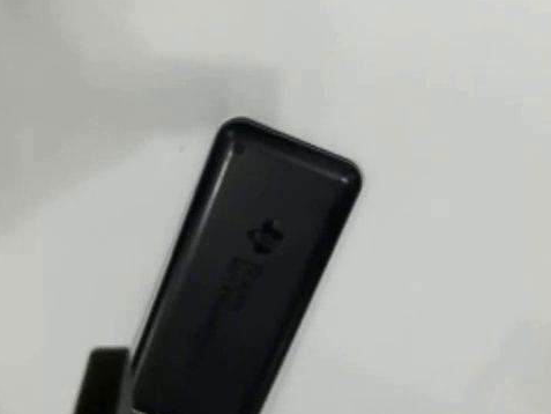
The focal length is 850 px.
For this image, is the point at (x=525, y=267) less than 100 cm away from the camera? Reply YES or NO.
YES.
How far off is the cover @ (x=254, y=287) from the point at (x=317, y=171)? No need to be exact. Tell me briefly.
Looks like 8 cm.
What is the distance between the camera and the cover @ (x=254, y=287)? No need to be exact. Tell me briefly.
49 cm or so.
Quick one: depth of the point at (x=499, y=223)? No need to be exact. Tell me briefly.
Around 49 cm.
